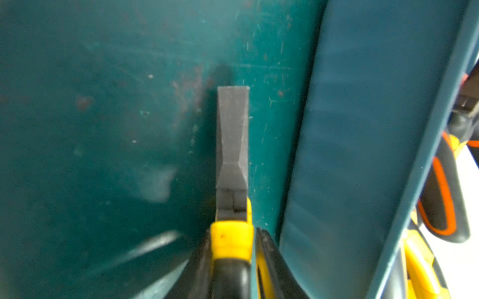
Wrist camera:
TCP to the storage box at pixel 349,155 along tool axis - 0.013 m
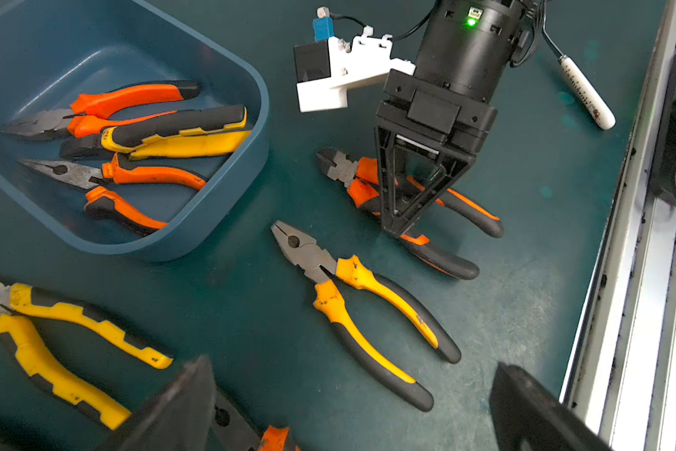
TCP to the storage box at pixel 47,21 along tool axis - 0.261 m
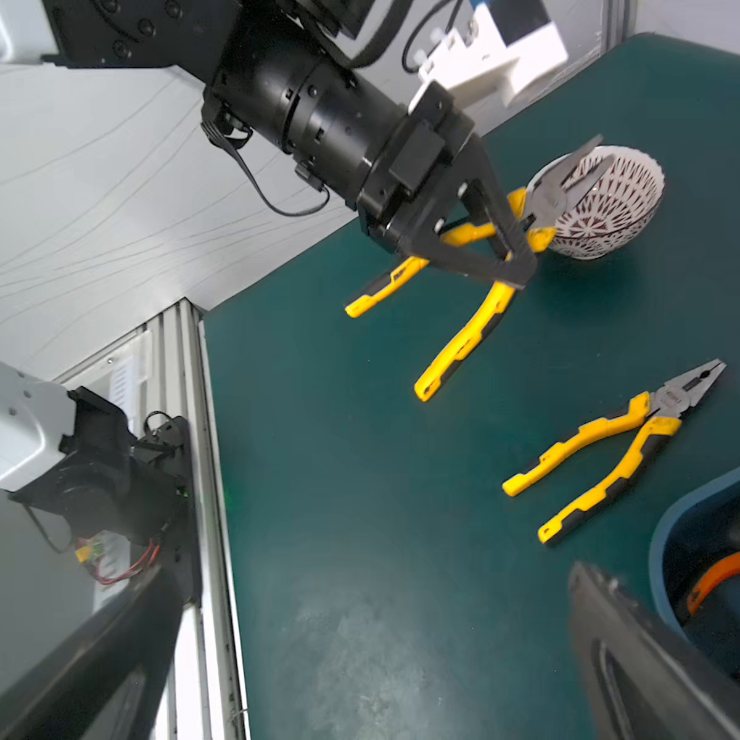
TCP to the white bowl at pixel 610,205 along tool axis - 0.349 m
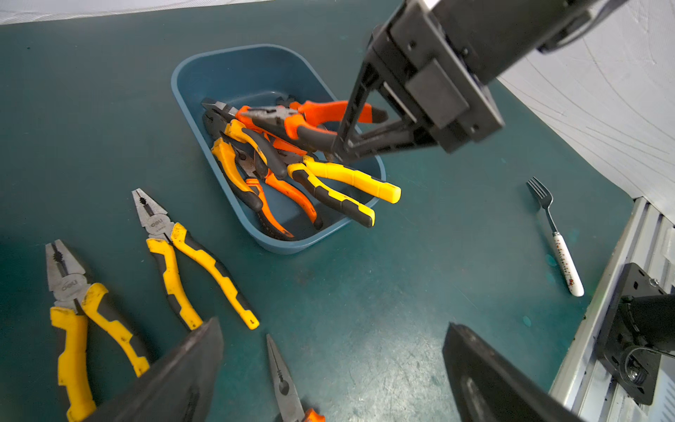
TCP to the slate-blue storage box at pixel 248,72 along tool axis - 0.263 m
